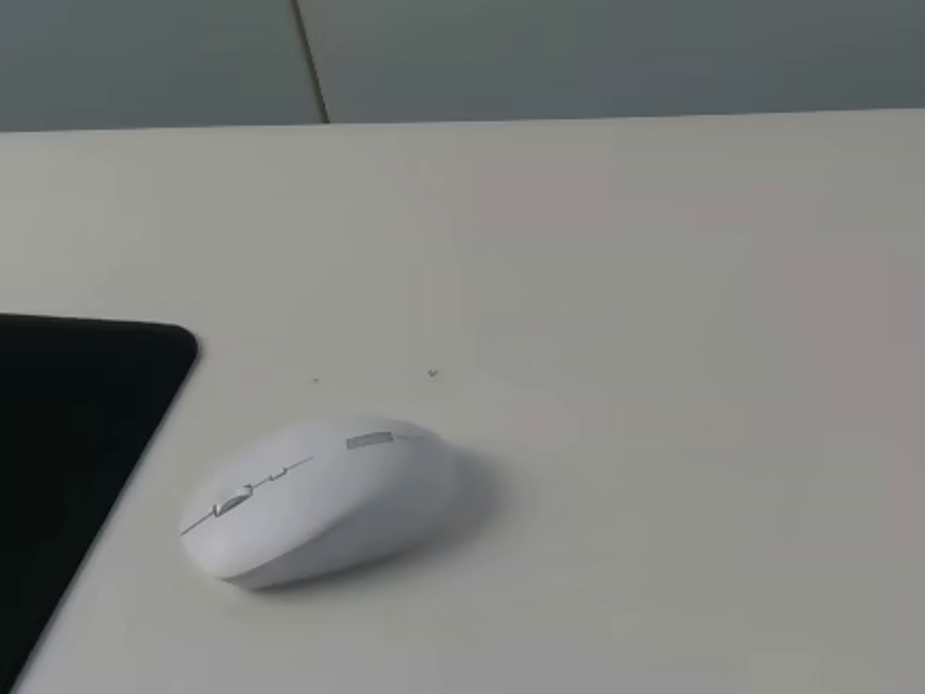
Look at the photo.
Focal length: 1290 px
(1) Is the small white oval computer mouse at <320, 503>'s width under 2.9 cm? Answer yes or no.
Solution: No.
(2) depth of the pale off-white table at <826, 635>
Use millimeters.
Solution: 451 mm.
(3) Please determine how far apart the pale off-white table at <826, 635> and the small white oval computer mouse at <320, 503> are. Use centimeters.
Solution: 18.6 cm.
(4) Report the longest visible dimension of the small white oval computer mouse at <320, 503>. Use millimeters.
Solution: 106 mm.
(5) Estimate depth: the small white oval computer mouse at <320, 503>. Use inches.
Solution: 18.3 in.
